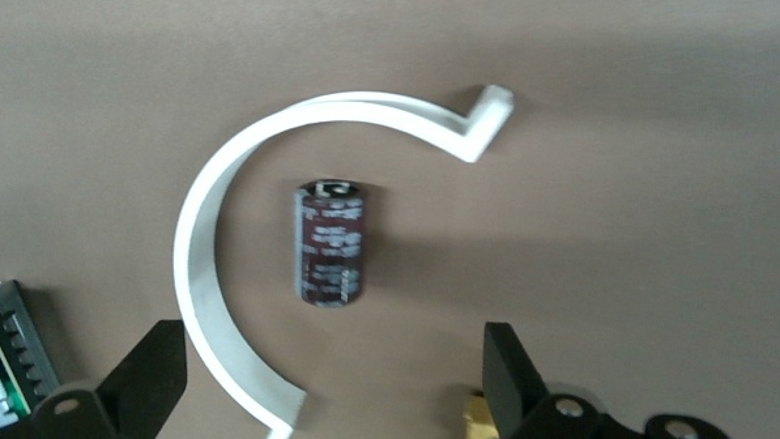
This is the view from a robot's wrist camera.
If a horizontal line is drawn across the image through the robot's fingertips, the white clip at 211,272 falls above it.
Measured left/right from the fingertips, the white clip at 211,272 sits 2.5in left.
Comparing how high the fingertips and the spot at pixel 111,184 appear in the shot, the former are lower.
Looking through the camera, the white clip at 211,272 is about 9.4in away.
